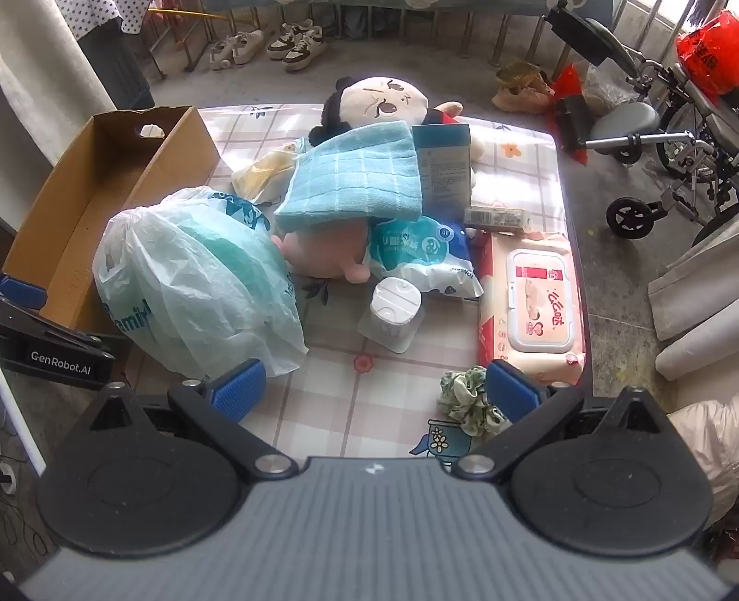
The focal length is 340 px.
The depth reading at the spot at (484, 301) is 0.387 metres.
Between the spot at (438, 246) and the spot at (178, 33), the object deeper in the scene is the spot at (178, 33).
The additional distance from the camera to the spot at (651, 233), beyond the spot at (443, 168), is 0.586 metres.
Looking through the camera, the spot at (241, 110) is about 0.570 metres away.
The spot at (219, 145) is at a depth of 0.539 metres.
